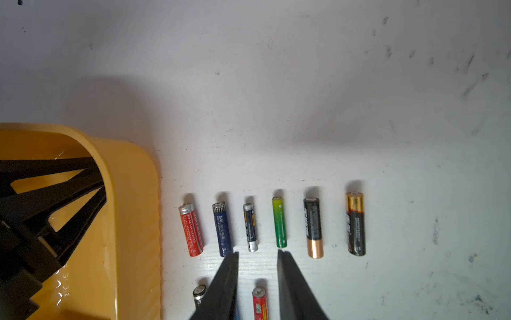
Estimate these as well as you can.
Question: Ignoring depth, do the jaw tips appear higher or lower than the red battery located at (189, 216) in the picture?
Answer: Lower.

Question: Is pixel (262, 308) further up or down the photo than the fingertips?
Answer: Down.

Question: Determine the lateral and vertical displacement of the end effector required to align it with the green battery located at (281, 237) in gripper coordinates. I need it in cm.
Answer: Right 2.3 cm / down 4.5 cm.

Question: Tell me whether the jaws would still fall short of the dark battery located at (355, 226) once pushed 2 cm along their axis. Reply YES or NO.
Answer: YES.

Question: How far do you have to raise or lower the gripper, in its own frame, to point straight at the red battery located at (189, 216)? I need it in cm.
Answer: Down 3.6 cm.

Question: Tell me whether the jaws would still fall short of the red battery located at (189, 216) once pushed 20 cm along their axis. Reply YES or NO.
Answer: NO.

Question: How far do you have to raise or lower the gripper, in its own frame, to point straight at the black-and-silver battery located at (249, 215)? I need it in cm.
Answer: Down 3.1 cm.

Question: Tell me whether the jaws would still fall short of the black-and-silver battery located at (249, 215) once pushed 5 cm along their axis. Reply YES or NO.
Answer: YES.

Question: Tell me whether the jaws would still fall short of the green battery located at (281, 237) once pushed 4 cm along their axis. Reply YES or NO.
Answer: YES.

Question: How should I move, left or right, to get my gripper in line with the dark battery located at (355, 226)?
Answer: Right.

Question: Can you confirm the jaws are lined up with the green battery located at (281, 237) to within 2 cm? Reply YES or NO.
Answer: NO.

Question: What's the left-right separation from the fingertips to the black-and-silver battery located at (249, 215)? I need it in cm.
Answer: Left 0.6 cm.

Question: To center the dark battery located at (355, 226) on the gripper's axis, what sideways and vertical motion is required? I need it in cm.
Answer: Right 8.4 cm / down 2.6 cm.

